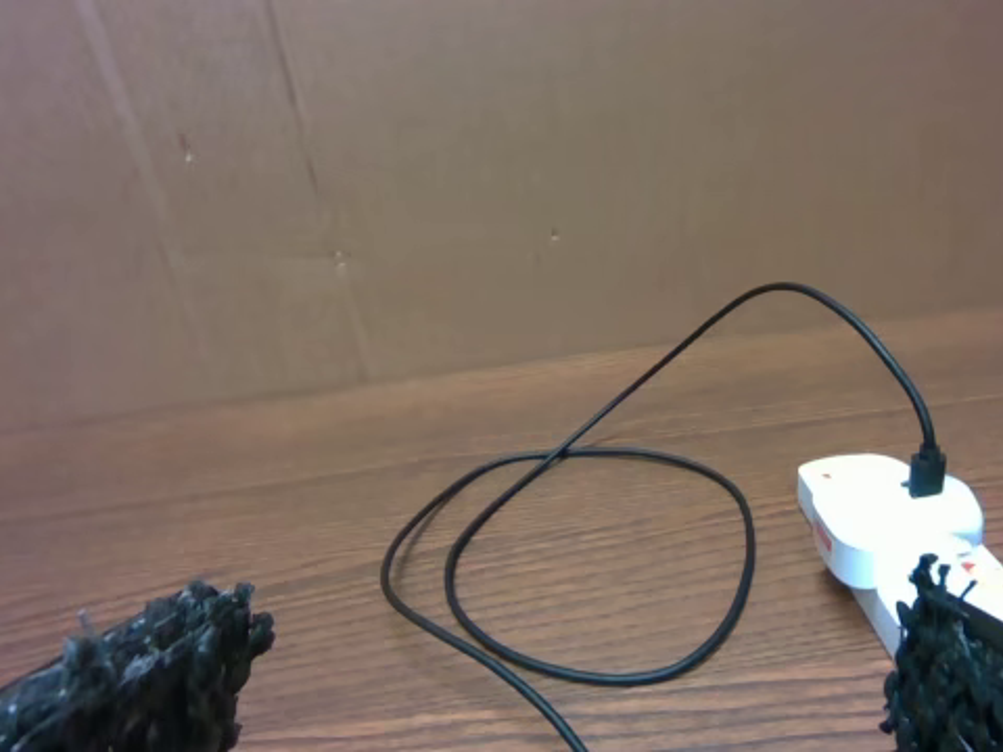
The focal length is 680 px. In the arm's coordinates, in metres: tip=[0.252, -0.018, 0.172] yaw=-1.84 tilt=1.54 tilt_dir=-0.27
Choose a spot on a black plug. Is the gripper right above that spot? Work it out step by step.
Black plug: pixel (926, 460)
Where the gripper would land: below the picture
Gap right in the picture ≈ 0.140 m
Gap up in the picture ≈ 0.182 m
Picture right, in the arm's axes = (cos(yaw), sin(yaw)) = (cos(-1.84), sin(-1.84)) = (-0.266, -0.964)
Picture up, in the arm's axes = (-sin(yaw), cos(yaw)) = (0.964, -0.266)
Move = gap right × picture right + gap up × picture up = 0.140 × (-0.266, -0.964) + 0.182 × (0.964, -0.266) = (0.138, -0.183) m
New position = tip + move = (0.252, -0.018) + (0.138, -0.183) = (0.390, -0.201) m
Distance to move = √(0.138² + (-0.183)²) = 0.229 m
Lined up (within 0.02 m)? 0.229 ≥ 0.02, so no
